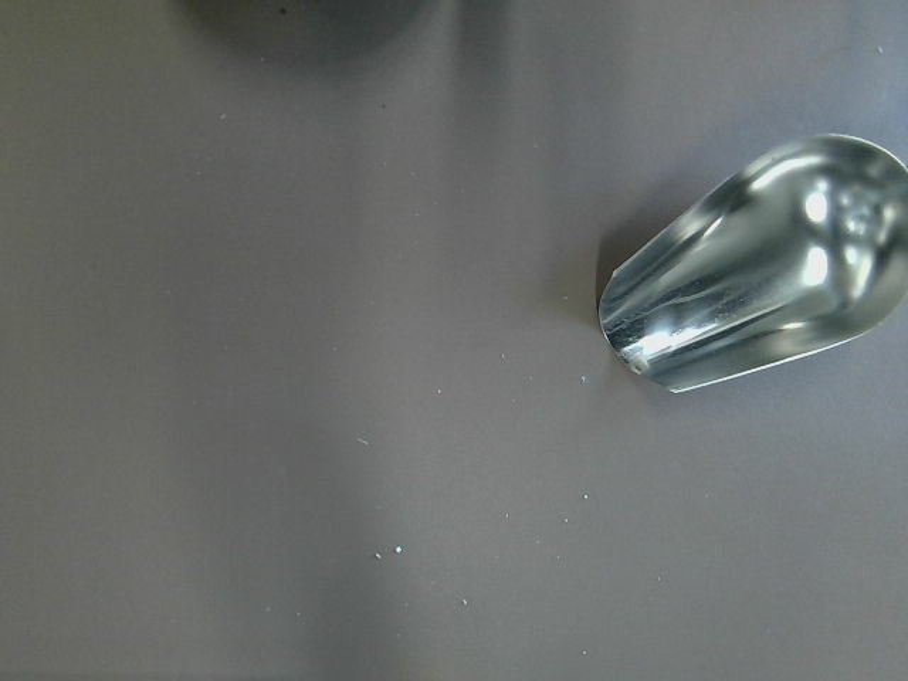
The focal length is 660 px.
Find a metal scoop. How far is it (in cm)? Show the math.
Position in the image: (783, 266)
Opposite edges: (722, 185), (807, 354)
Size in pixels = √((807 - 722)² + (354 - 185)²) = 189 px
Real size ≈ 9.0 cm
Depth = focal length · real size / size in pixels = 660 · 9.0 / 189 = 31.4 cm
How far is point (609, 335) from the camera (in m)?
0.33
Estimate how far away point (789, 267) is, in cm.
31.2
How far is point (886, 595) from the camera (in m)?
0.36
